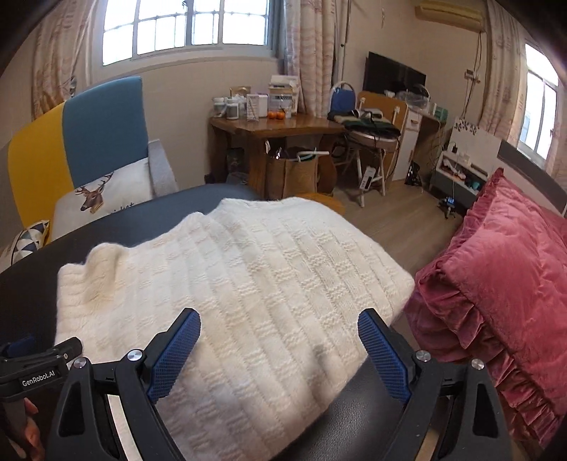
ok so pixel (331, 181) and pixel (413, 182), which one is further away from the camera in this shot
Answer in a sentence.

Pixel (413, 182) sits farther back.

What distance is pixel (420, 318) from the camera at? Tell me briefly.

About 45.7 centimeters.

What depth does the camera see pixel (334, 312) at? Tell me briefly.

17.7 centimeters, roughly.

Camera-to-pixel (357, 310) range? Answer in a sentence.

That's 18.0 centimeters.

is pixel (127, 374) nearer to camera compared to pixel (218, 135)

Yes.

